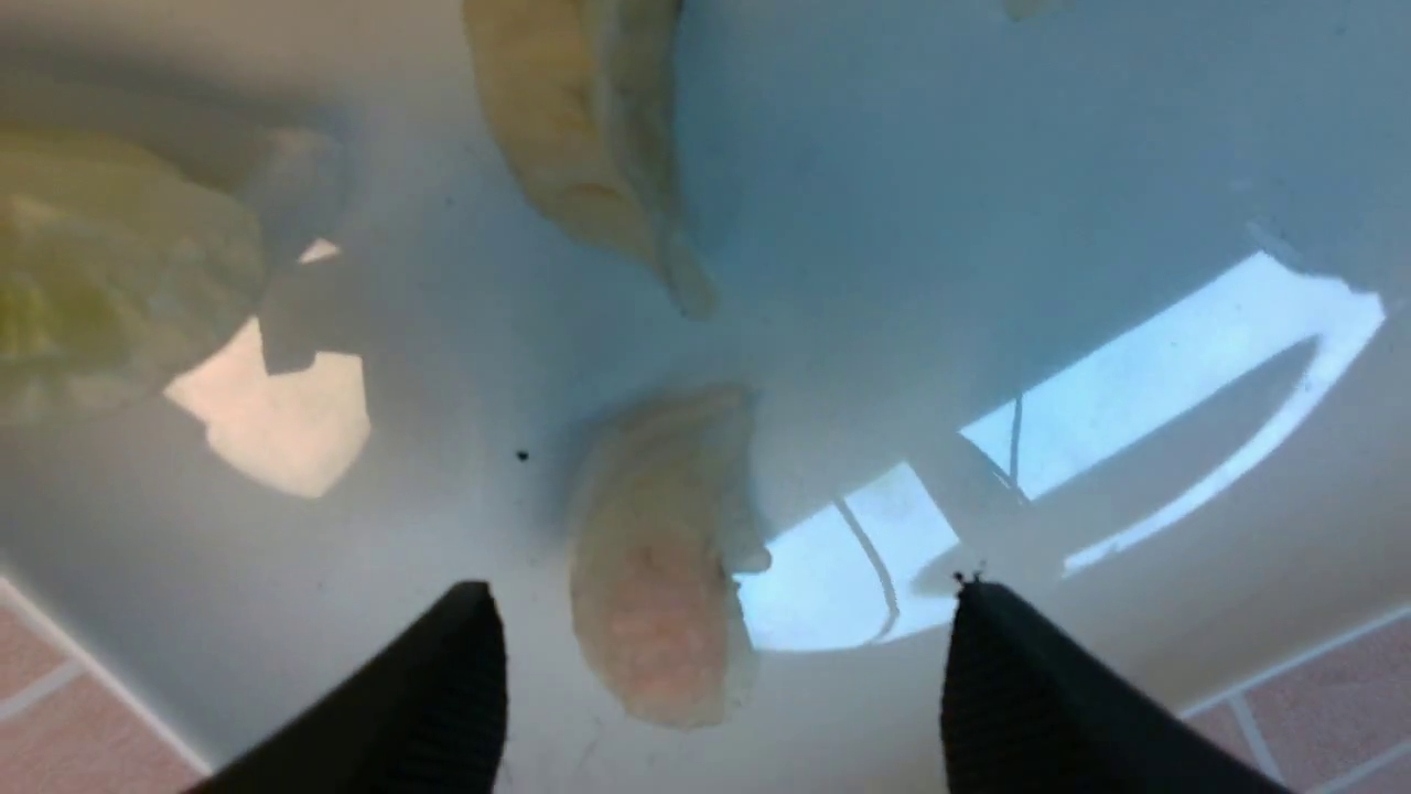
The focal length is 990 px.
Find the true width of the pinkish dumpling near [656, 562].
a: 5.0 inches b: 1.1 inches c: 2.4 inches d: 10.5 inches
b

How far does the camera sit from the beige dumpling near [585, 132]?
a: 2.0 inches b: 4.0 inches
b

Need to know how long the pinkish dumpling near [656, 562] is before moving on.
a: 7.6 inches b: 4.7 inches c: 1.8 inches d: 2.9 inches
c

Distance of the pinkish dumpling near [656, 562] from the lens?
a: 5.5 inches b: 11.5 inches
a

